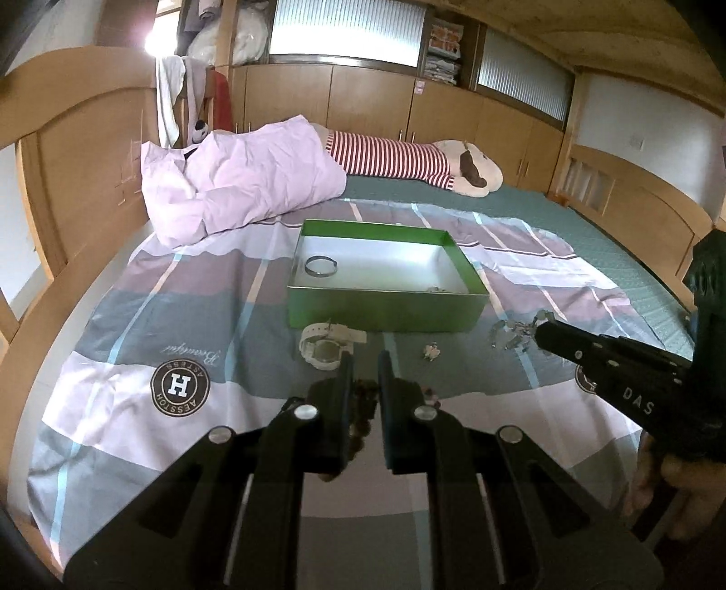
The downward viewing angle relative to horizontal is 39 degrees.
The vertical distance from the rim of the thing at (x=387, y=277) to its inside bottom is 69 mm.
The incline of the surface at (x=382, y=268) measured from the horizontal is 3 degrees.
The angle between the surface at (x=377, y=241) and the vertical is 8 degrees.
